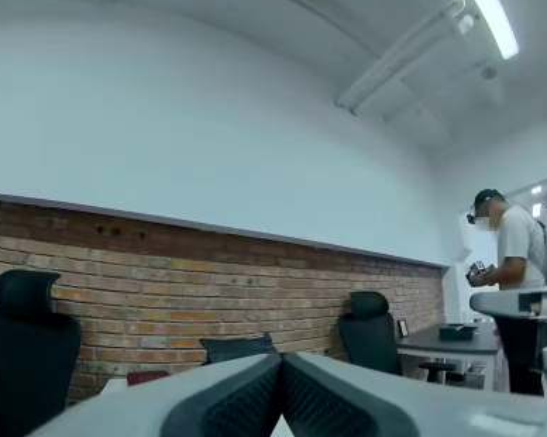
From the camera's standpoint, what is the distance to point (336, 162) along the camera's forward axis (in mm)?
1461

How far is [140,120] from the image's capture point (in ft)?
2.898

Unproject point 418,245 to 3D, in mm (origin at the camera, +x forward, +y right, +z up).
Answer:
(1704, 1322, -217)

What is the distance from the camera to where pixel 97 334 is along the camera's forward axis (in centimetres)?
64.0

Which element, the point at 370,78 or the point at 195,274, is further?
the point at 370,78

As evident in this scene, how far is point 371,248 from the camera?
4.428 ft

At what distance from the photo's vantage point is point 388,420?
1.61 inches

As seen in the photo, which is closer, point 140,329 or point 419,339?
point 140,329

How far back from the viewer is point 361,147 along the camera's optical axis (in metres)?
1.722

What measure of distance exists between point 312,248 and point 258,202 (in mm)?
476

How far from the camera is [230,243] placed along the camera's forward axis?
3.468ft

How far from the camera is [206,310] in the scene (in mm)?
885

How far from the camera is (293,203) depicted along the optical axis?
1.150m

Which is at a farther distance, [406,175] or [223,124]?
[406,175]

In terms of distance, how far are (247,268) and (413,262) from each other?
170.9 centimetres

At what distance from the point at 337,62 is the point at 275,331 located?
216.9 centimetres

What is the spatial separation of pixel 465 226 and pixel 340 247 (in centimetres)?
222.0

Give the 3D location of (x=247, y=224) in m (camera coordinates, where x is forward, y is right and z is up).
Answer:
(0.977, -0.120, -0.028)

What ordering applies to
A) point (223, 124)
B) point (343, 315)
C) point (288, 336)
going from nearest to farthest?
point (288, 336) < point (223, 124) < point (343, 315)

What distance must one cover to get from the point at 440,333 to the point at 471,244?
1.637m

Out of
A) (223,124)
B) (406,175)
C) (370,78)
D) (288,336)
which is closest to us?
(288,336)

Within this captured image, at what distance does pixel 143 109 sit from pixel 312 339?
1.489 m

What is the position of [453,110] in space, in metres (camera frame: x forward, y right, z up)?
(2.007, 2.111, 1.386)
